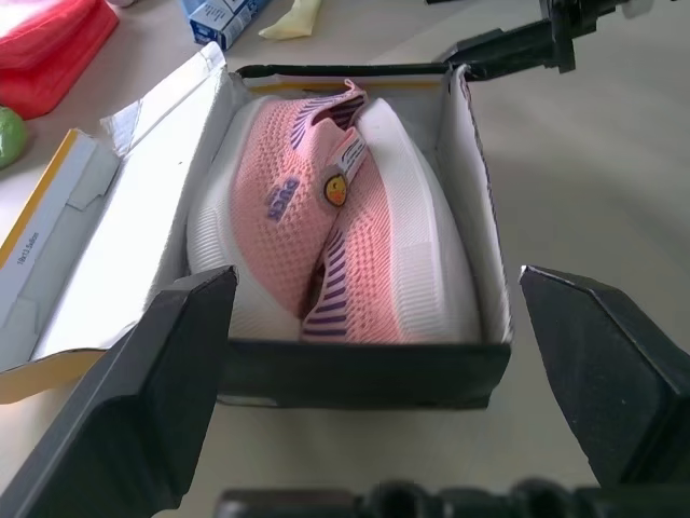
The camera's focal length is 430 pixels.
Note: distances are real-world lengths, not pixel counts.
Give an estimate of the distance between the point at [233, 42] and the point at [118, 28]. Best guess: 5.6 in.
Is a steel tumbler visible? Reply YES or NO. NO
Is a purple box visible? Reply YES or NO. NO
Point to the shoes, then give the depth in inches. [345, 216], 7.3 in
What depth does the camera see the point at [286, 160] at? Somewhere near 7.6 in.
